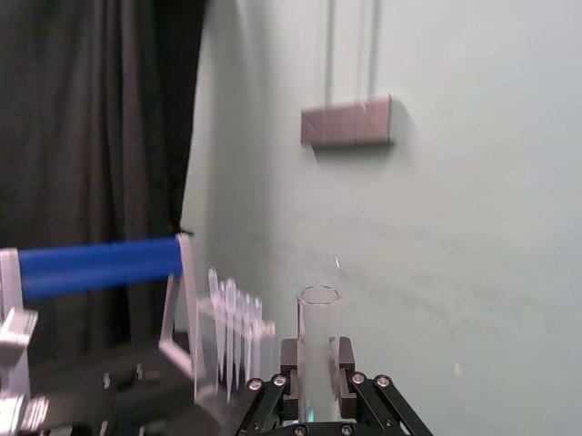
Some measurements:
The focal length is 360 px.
Prompt: Which is closest to the camera between pixel (x=507, y=30) and pixel (x=183, y=139)?
(A) pixel (x=507, y=30) (B) pixel (x=183, y=139)
Response: (A)

Prompt: Find the distance between pixel (x=69, y=62) and the camera.
(A) 436.6 cm (B) 857.6 cm (C) 113.1 cm (D) 222.3 cm
Response: (C)

Prompt: Has pixel (x=522, y=176) got more than 40 cm of space between it and the camera?
(A) Yes (B) No
Response: (A)

Prompt: whether pixel (x=98, y=296) is farther from the viewer than pixel (x=513, y=97)
(A) Yes (B) No
Response: (A)

Prompt: how far away is pixel (x=487, y=74) from the camera in this shot
(A) 67.3 cm (B) 28.3 cm (C) 43.6 cm (D) 103.9 cm
Response: (A)

